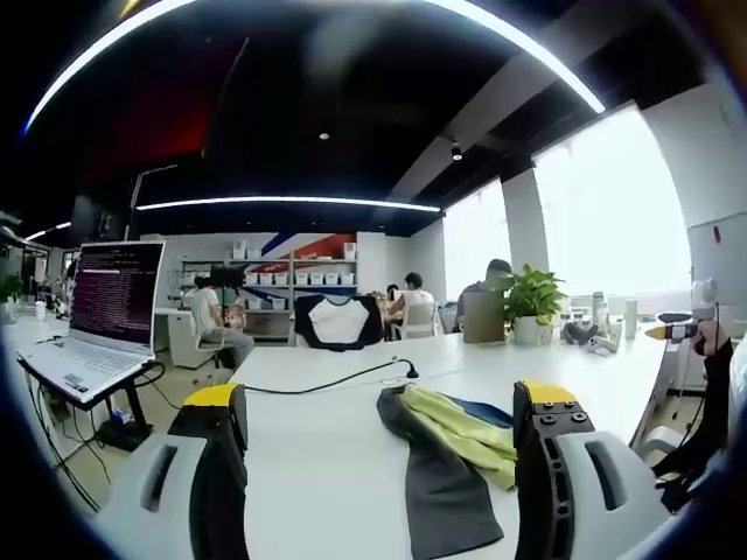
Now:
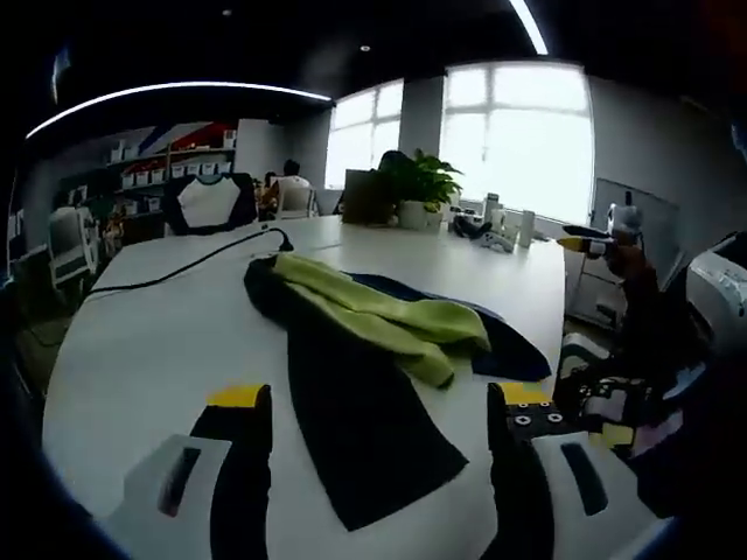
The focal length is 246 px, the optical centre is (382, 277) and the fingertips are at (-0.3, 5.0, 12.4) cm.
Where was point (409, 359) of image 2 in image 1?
[489, 471]
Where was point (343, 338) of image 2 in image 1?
[449, 456]
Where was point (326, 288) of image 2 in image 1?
[442, 418]
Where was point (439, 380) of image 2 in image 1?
[507, 486]
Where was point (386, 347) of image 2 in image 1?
[477, 463]
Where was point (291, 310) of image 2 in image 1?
[414, 433]
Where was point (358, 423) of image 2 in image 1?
[444, 506]
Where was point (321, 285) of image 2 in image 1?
[439, 415]
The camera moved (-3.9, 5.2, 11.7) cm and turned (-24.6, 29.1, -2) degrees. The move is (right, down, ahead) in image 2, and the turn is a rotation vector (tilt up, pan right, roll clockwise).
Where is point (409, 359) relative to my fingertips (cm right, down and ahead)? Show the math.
Same point in image 1: (489, 471)
Lens distortion: too large to triangulate
Depth by eye ≈ 21.9 cm
Right of the camera ≈ 2.5 cm
Down from the camera ≈ 7.7 cm
From the fingertips = (right, down, depth) - fingertips = (2.5, 7.7, 21.9) - (-0.3, 5.0, 12.4) = (2.8, 2.7, 9.5) cm
Between the fingers? no
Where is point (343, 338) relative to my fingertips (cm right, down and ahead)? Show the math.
Same point in image 1: (449, 456)
Lens distortion: too large to triangulate
Depth by eye ≈ 24.0 cm
Right of the camera ≈ -3.9 cm
Down from the camera ≈ 6.2 cm
From the fingertips = (right, down, depth) - fingertips = (-3.9, 6.2, 24.0) - (-0.3, 5.0, 12.4) = (-3.6, 1.2, 11.6) cm
Between the fingers? no
